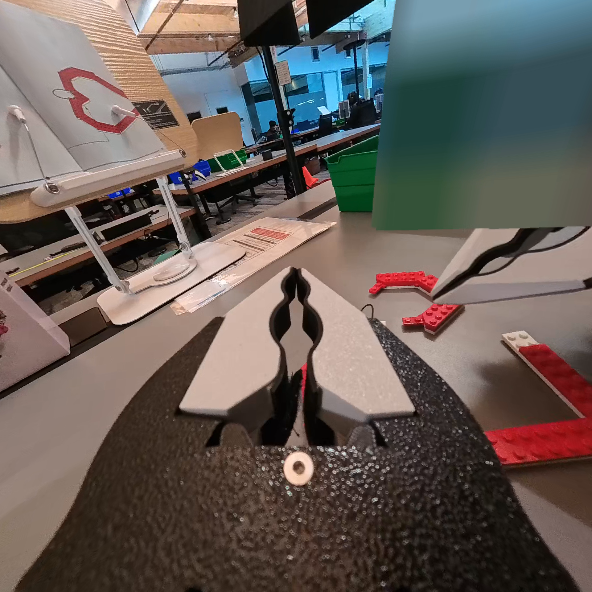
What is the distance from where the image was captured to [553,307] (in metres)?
0.200

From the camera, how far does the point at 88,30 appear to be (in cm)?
33.1

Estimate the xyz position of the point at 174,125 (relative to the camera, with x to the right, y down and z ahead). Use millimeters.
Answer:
(-202, -283, 411)

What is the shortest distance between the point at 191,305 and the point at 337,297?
0.909 feet

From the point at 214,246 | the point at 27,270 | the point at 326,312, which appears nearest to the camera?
the point at 326,312

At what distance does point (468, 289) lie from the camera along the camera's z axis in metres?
0.144

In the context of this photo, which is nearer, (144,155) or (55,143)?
(55,143)

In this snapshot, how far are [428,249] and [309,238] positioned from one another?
187mm

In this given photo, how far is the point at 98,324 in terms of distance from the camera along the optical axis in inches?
13.80

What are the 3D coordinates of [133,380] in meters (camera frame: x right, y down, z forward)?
(-0.157, 0.082, 0.240)

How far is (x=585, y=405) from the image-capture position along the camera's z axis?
0.446 ft

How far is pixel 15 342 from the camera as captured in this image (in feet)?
0.877

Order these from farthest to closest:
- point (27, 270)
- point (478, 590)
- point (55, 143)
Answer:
point (27, 270), point (55, 143), point (478, 590)

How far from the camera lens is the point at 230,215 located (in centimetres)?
404.8

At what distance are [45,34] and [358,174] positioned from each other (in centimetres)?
43.5

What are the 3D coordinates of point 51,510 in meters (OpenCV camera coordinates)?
(-0.158, 0.138, 0.160)

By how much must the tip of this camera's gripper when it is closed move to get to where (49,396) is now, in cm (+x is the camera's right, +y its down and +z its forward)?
(-24.7, 11.6, 9.7)

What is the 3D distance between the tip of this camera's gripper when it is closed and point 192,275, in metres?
0.306

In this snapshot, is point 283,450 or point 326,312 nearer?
point 283,450

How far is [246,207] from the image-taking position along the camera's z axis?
13.954 feet

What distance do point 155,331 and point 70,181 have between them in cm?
18.5

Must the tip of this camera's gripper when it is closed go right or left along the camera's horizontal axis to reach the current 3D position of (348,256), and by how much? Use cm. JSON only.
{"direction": "right", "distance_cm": 7.4}

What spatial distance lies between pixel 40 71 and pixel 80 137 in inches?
2.73

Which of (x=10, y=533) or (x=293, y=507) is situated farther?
(x=10, y=533)

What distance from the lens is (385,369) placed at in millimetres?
75

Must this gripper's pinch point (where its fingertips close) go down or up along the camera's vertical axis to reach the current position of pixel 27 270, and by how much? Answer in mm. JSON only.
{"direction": "up", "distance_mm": 111}

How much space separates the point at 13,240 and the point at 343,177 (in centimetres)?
257.6
